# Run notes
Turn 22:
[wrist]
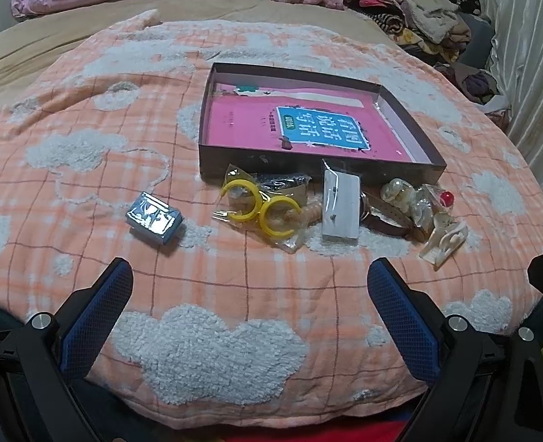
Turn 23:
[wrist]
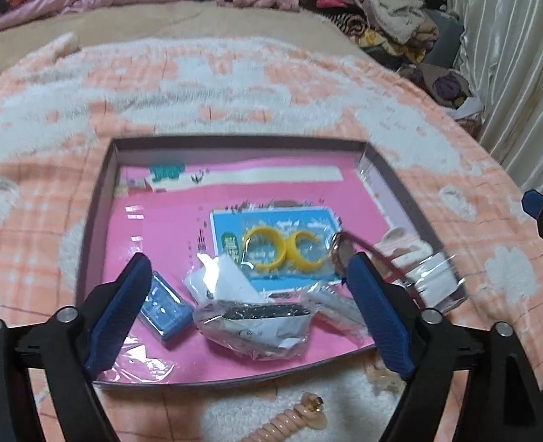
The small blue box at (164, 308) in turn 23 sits 17 centimetres from the camera.
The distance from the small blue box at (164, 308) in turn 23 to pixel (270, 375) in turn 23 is 8 centimetres.
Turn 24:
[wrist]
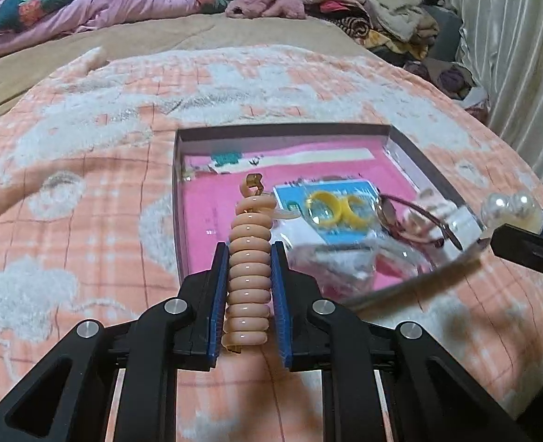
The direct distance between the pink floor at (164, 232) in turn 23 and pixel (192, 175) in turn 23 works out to 8 centimetres.
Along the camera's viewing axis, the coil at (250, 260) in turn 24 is 11 centimetres out.
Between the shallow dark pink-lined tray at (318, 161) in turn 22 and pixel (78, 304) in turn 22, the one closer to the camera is pixel (78, 304) in turn 22.
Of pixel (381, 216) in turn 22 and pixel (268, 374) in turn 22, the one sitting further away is pixel (381, 216) in turn 22.
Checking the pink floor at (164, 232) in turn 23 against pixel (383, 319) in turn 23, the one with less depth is pixel (383, 319) in turn 23.
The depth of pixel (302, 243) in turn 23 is 25 centimetres.
